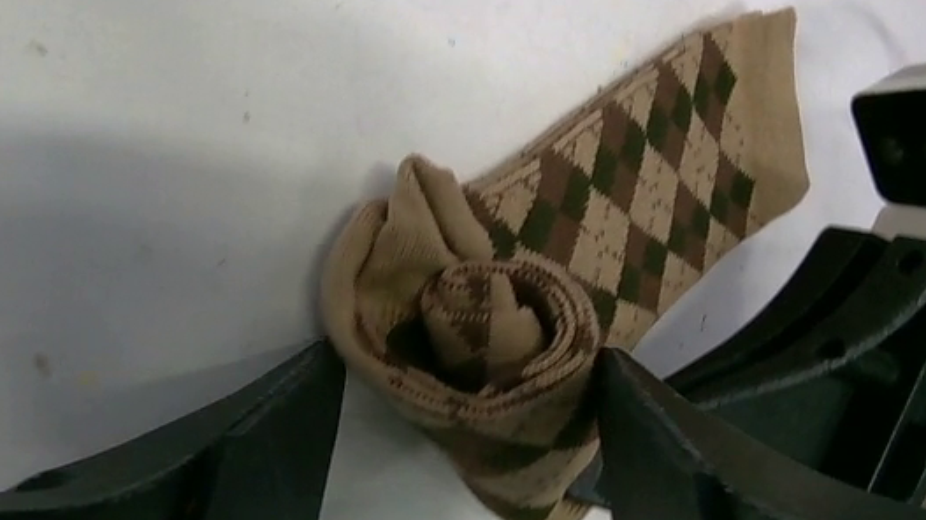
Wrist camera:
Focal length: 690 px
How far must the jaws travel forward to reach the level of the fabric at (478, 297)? about 0.8 centimeters
